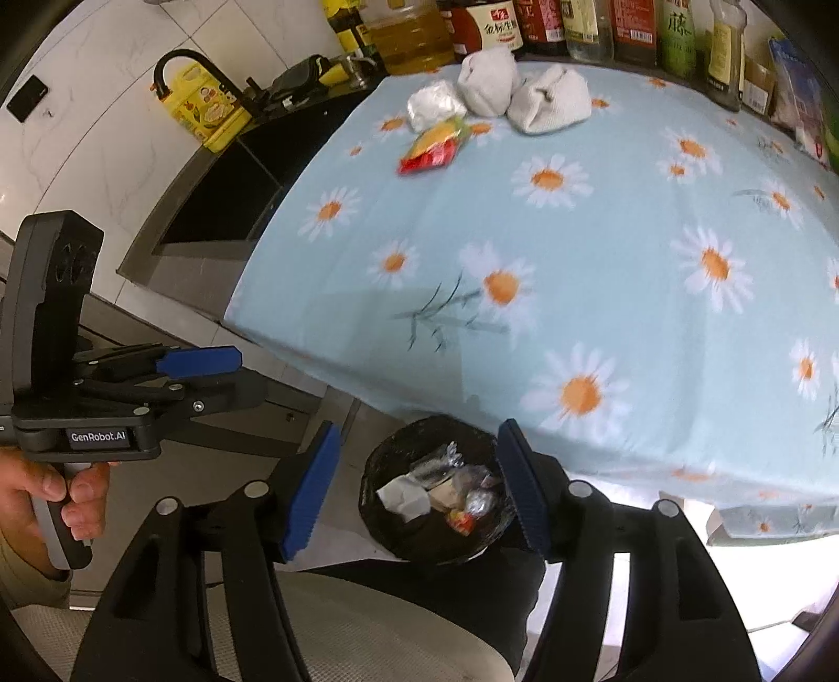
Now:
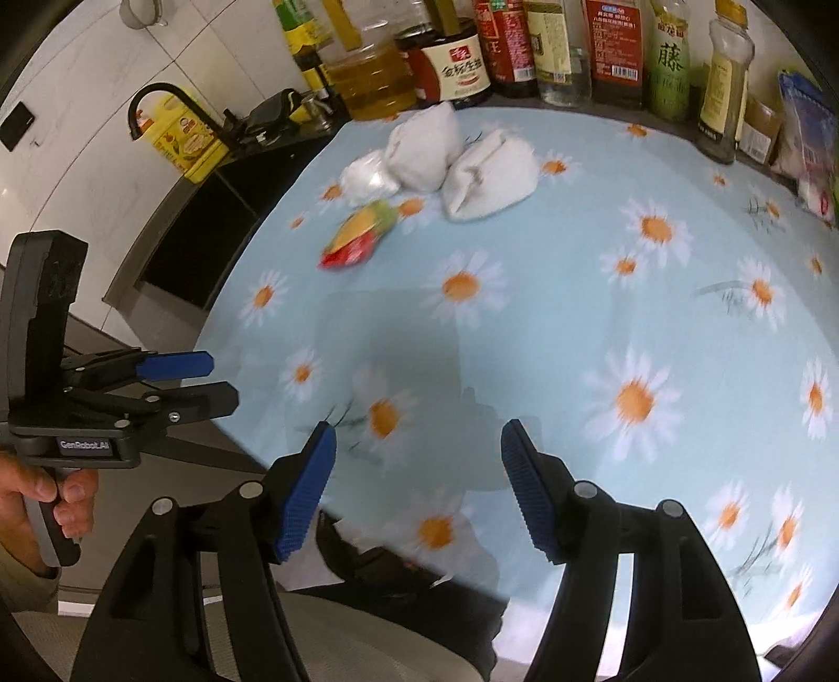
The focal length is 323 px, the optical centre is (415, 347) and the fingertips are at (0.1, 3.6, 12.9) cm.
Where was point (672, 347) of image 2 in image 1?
[728, 228]
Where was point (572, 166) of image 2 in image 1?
[613, 103]
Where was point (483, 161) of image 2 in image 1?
[551, 84]
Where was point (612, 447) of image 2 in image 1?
[710, 298]
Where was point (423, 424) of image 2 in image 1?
[544, 287]
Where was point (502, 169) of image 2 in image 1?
[567, 91]
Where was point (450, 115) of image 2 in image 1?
[509, 53]
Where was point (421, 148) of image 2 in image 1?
[492, 74]
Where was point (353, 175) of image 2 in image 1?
[421, 100]
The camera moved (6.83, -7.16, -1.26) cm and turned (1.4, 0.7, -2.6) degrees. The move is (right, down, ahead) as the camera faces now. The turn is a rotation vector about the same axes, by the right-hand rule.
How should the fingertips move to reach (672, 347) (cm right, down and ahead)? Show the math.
Match in image 1: (728, 228)
Lens distortion: too large to triangulate
Depth by eye ≈ 15.0 cm
Right of the camera ≈ 15.6 cm
Down from the camera ≈ 0.0 cm
From the fingertips = (right, down, depth) - fingertips = (15.6, 0.0, 15.0) - (0.1, 3.6, 12.9) = (15.5, -3.6, 2.1) cm
Between the fingers? no
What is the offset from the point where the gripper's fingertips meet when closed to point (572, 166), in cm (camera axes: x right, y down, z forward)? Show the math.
Match in image 1: (613, 103)
Lens distortion: too large to triangulate
Depth by eye ≈ 22.6 cm
Right of the camera ≈ 13.8 cm
Down from the camera ≈ -16.0 cm
From the fingertips = (right, down, depth) - fingertips = (13.8, -16.0, 22.6) - (0.1, 3.6, 12.9) = (13.7, -19.6, 9.7) cm
Between the fingers? no
